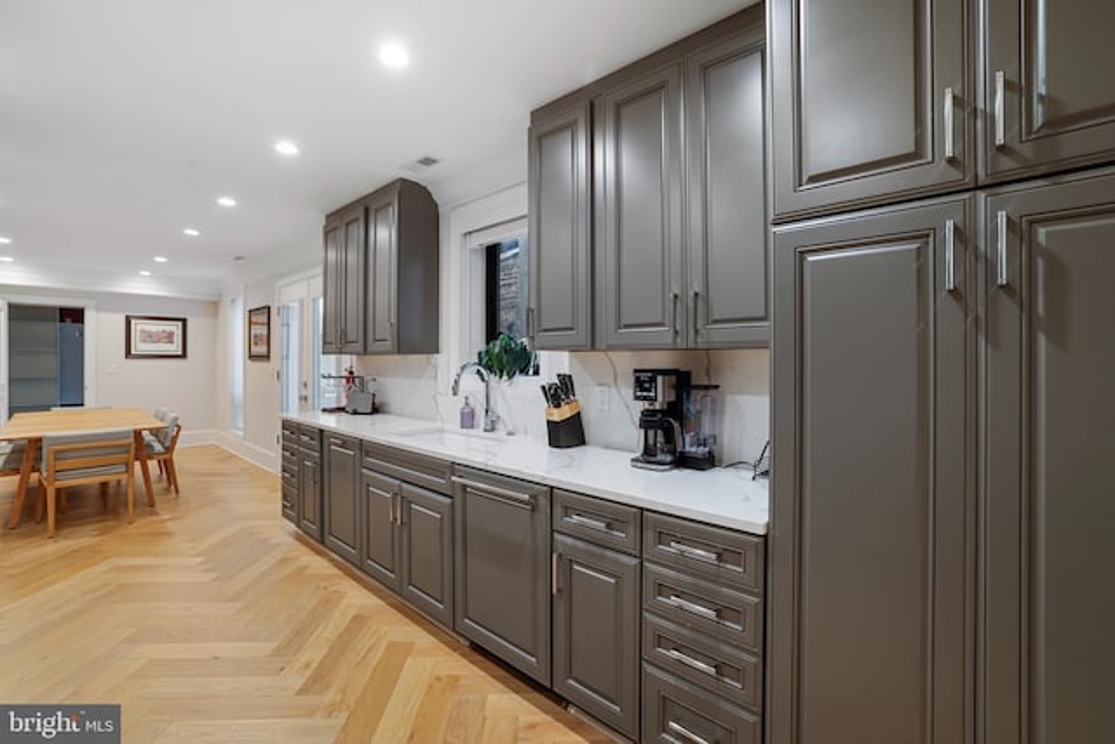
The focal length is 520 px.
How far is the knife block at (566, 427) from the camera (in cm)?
257.4
